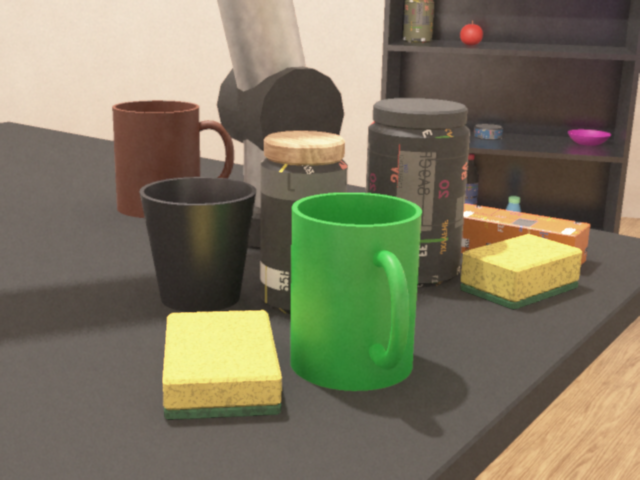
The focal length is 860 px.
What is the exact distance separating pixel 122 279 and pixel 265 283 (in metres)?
0.139

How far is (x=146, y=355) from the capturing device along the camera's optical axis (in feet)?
1.904

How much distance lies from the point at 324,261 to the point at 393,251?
0.042 m

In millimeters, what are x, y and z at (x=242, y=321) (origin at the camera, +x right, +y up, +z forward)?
(-52, -54, 576)

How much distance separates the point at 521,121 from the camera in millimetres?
2686

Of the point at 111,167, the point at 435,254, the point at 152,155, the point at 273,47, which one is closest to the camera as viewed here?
the point at 435,254

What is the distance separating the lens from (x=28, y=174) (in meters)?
1.080

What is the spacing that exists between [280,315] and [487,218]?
0.804ft

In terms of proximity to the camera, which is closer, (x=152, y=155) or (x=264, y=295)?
(x=264, y=295)

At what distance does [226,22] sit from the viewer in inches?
30.23

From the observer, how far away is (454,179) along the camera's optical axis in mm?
696

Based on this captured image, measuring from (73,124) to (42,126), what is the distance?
0.179m

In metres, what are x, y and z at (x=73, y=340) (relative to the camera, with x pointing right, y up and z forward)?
(-0.171, -0.070, 0.601)

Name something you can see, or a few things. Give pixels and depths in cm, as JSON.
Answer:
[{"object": "sponge", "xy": [520, 271], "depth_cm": 66.6}, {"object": "mug", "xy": [354, 289], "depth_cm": 51.8}]

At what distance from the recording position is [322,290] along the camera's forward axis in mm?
524

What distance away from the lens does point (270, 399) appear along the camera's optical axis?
50.2 cm

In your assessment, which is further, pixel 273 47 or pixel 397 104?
pixel 273 47

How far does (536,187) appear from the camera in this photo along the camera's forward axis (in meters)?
2.733
